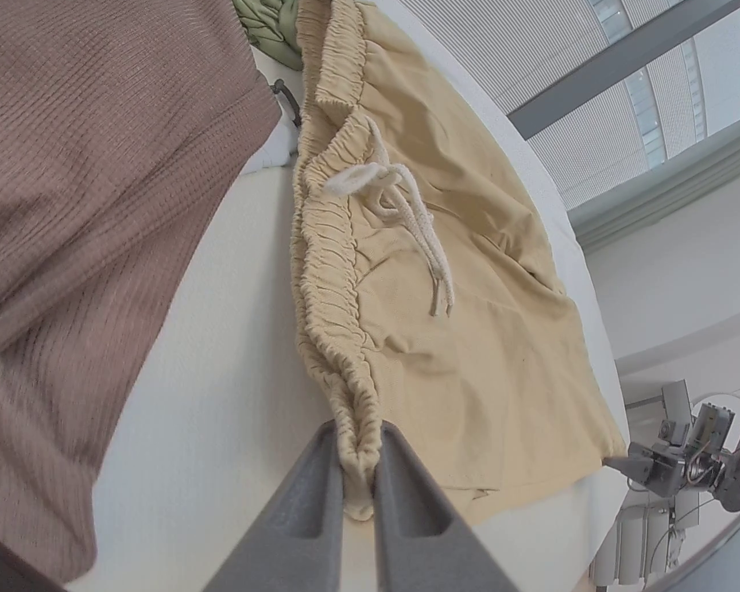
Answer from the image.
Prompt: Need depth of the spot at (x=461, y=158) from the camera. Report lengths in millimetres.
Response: Approximately 187 millimetres.

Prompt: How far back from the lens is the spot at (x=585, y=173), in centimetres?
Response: About 138.4 centimetres from the camera.

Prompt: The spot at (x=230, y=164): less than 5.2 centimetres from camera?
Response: no

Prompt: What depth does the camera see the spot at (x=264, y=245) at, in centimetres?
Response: It's roughly 13.1 centimetres from the lens.

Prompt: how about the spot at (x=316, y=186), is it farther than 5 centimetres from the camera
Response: yes

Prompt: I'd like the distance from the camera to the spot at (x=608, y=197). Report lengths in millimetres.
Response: Approximately 1416 millimetres.

